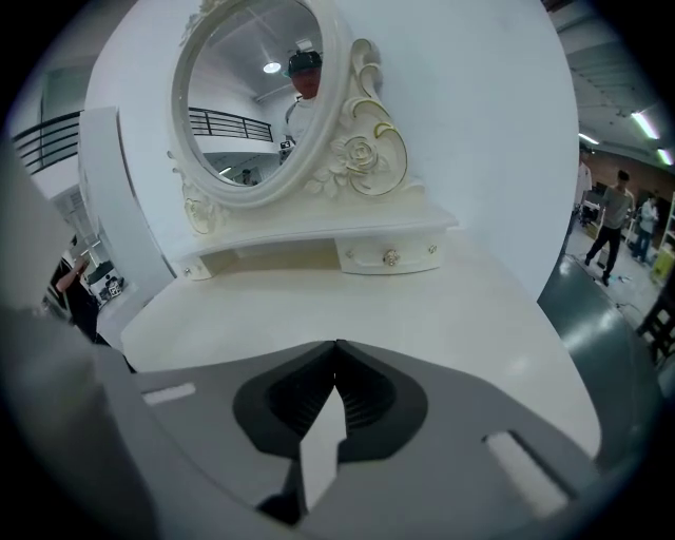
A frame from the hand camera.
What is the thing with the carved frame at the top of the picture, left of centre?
An oval mirror
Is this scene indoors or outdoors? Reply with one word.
Indoors
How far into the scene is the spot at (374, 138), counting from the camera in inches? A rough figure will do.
9 inches
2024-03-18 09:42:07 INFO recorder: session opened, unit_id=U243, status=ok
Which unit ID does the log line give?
The log line gives the unit ID U243.
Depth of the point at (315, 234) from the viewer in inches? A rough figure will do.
10 inches
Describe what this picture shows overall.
A gripper with dark jaws points at a cream-white dressing table with an oval mirror and carved floral decoration. A person wearing something dark on their head is reflected in the mirror. Other people can be seen in a large indoor space to the left and right.
